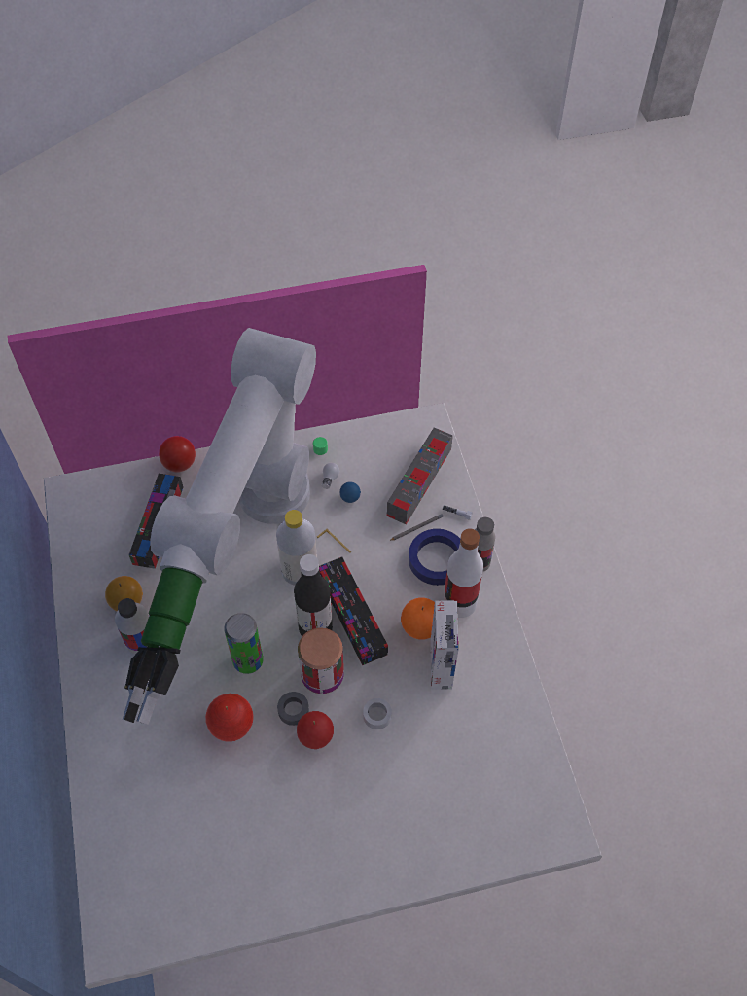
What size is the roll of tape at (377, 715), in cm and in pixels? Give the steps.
Physical size ≈ 5.2 cm
Opposite edges: (377, 698), (377, 729)
Apparent size = 729 - 698 = 31 px
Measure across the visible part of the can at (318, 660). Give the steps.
Physical size ≈ 7.1 cm
Opposite edges: (299, 662), (343, 659)
Apparent size = √((343 - 299)² + (662 - 659)²) = 44 px
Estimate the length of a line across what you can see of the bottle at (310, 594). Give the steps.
Physical size ≈ 5.6 cm
Opposite edges: (295, 596), (329, 592)
Apparent size = √((329 - 295)² + (596 - 592)²) = 34 px
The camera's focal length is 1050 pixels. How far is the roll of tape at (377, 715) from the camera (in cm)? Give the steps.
Depth = focal length × physical size / apparent size = 1050 × 5.2 / 31 = 176.1 cm
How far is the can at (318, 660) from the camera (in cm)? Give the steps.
Depth = focal length × physical size / apparent size = 1050 × 7.1 / 44 = 169.4 cm
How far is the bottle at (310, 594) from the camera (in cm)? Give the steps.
Depth = focal length × physical size / apparent size = 1050 × 5.6 / 34 = 172.9 cm
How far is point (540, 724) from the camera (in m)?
1.761
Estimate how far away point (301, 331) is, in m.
2.161
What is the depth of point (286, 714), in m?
1.749
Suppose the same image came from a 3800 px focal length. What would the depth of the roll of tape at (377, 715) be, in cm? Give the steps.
Depth = focal length × physical size / apparent size = 3800 × 5.2 / 31 = 637.4 cm
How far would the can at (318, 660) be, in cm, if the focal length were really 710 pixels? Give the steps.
Depth = focal length × physical size / apparent size = 710 × 7.1 / 44 = 114.6 cm
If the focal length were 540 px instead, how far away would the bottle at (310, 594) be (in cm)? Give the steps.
Depth = focal length × physical size / apparent size = 540 × 5.6 / 34 = 88.9 cm
